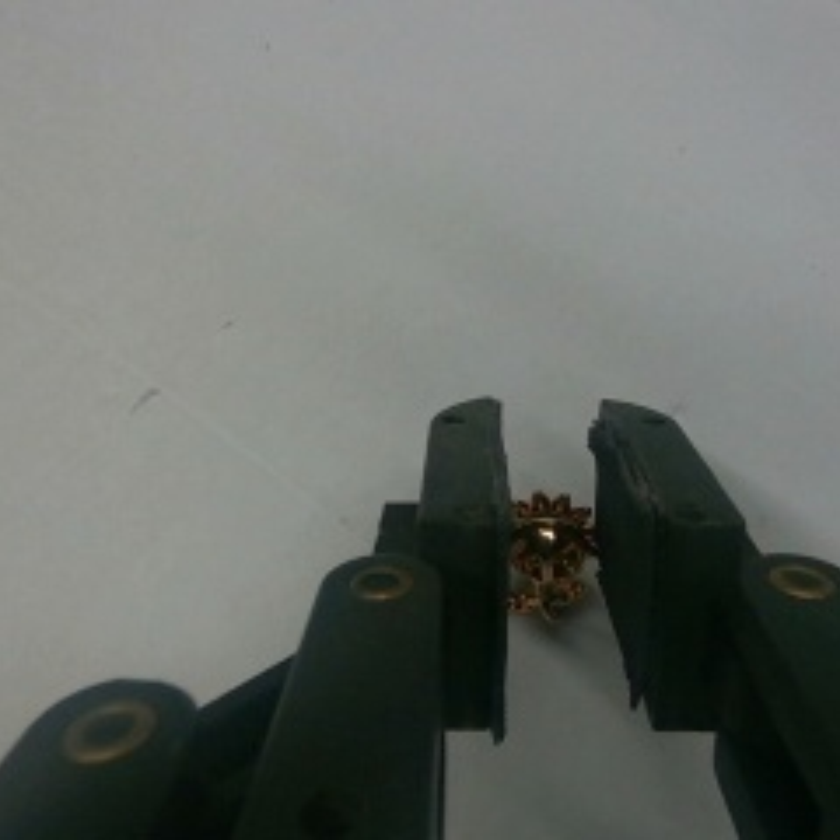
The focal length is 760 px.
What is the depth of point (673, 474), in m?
0.083
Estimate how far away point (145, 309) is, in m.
0.139
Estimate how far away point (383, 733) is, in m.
0.054
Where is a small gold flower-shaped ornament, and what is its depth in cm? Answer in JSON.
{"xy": [547, 547], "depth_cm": 9.6}
